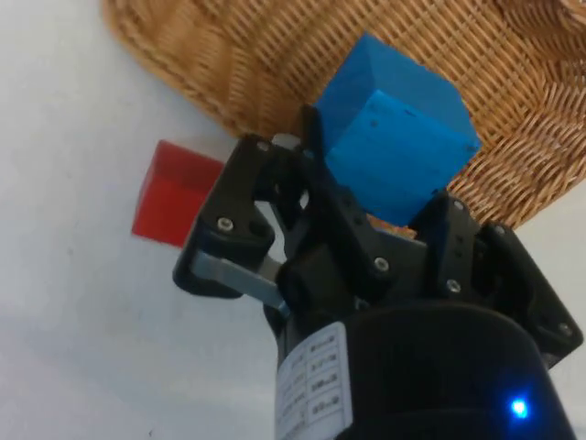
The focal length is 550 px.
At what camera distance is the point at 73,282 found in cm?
45.5

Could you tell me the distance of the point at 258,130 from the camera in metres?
0.325

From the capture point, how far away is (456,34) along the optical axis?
1.143 ft

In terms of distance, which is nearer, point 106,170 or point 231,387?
point 106,170

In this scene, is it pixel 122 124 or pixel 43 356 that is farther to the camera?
pixel 43 356

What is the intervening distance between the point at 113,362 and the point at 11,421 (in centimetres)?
13.6

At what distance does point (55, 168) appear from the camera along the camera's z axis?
393 millimetres

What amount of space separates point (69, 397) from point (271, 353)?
7.85 inches

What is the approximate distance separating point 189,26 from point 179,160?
0.096m

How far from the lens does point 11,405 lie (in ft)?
1.769

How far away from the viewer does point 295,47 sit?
1.129 feet

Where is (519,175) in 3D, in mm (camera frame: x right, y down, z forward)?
(156, -38, 388)

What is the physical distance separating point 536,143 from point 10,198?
14.67 inches

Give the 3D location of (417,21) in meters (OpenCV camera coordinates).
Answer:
(0.074, -0.127, 0.342)

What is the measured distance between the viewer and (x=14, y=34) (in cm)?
33.8

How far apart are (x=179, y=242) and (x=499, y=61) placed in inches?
9.54

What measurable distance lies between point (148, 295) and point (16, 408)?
199 millimetres

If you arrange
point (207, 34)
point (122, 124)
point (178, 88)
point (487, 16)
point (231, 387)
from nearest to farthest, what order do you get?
point (178, 88) → point (207, 34) → point (487, 16) → point (122, 124) → point (231, 387)

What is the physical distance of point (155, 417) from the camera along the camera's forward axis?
0.572 m

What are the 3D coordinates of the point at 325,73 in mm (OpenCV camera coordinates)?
(20, -99, 355)

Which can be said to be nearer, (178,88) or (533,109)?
(178,88)

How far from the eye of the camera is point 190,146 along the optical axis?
0.393m

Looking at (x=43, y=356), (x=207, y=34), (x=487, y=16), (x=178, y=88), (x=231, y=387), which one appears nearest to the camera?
(x=178, y=88)
